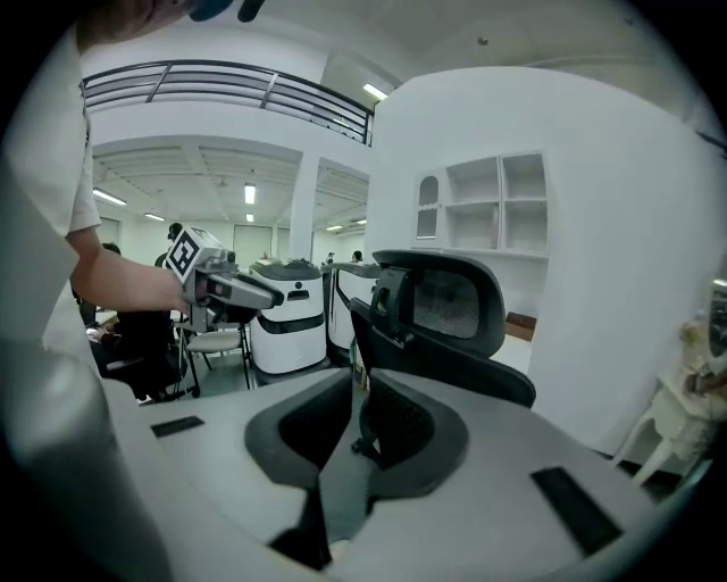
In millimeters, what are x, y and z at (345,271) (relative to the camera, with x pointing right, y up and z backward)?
(-165, 135, -1639)

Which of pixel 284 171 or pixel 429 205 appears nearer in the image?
pixel 429 205

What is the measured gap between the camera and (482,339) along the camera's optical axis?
255 millimetres

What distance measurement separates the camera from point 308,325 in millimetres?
1291

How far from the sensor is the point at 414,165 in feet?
4.97

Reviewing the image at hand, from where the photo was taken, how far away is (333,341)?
5.591 feet

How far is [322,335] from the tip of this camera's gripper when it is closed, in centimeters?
141.5

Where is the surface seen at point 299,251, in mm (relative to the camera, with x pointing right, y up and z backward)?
(-747, 390, -1922)

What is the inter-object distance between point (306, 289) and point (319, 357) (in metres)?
0.64

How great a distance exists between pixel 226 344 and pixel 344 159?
2478 mm

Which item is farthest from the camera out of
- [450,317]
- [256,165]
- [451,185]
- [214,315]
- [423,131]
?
[256,165]

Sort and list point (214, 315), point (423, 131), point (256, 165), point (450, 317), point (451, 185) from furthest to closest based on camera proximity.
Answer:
point (256, 165), point (423, 131), point (451, 185), point (450, 317), point (214, 315)

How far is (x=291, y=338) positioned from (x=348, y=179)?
2737mm

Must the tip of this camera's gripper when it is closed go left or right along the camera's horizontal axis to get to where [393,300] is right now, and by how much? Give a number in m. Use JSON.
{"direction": "right", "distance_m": 0.060}

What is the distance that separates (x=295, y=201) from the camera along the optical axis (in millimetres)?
1801

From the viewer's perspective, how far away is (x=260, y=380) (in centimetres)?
114.4

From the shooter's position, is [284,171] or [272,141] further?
[284,171]

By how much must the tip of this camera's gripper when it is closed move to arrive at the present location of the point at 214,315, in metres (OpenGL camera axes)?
(-0.234, 0.004, -0.117)

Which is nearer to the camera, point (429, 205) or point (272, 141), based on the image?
point (429, 205)

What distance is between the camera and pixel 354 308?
499 millimetres

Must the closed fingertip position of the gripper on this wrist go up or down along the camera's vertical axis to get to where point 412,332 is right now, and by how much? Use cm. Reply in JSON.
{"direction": "down", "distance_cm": 3.3}

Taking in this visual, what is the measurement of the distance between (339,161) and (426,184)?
1355 millimetres

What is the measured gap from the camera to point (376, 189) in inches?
80.73

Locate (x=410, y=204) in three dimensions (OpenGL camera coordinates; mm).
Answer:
(472, 803, -1575)

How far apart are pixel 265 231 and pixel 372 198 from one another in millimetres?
3761

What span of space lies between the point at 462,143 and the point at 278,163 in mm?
2616

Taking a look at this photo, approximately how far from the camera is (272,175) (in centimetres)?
261.3
